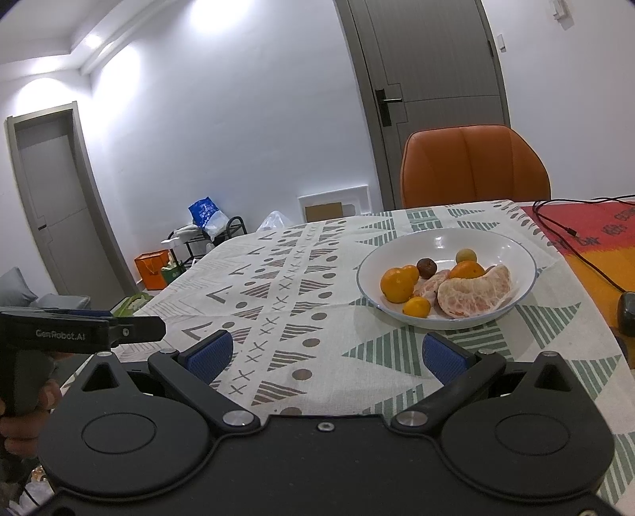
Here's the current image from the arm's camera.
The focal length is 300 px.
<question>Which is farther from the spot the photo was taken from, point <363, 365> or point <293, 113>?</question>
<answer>point <293, 113></answer>
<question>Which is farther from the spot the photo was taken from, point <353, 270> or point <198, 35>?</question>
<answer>point <198, 35></answer>
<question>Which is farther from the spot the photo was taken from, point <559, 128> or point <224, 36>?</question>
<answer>point <224, 36></answer>
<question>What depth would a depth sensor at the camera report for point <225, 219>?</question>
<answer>2.04m</answer>
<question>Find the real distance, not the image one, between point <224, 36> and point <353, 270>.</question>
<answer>2.01m</answer>
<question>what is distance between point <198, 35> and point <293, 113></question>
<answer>1.00m</answer>
